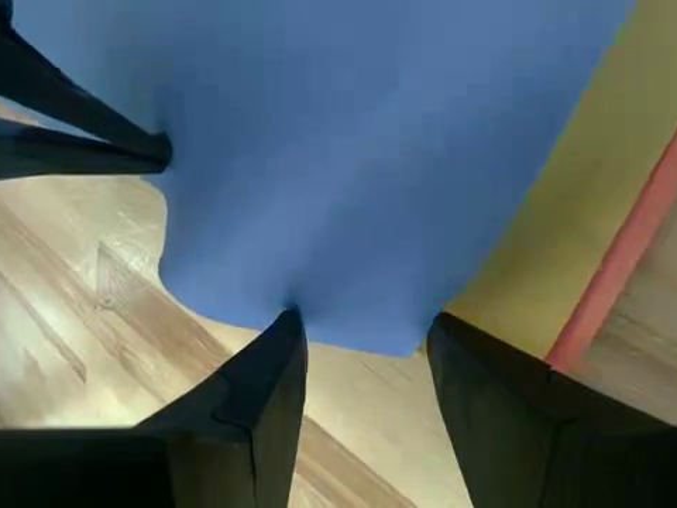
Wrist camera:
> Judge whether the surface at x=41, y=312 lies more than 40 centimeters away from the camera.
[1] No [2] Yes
1
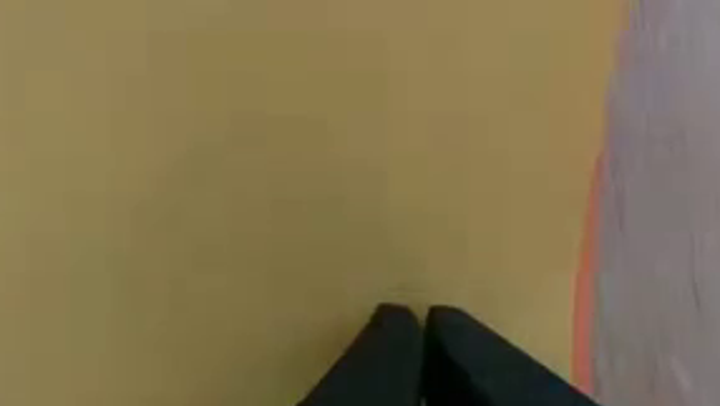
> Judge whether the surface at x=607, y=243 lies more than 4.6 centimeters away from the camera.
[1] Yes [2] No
1
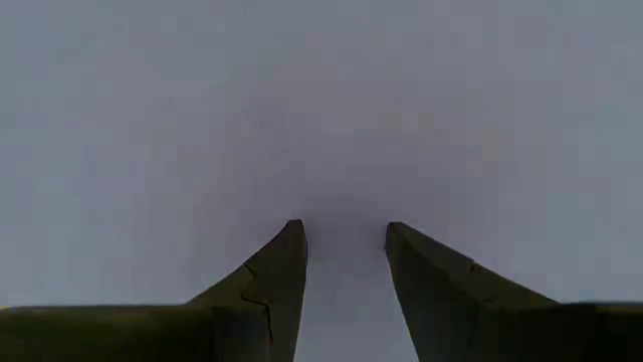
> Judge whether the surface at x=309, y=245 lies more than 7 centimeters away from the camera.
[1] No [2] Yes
2
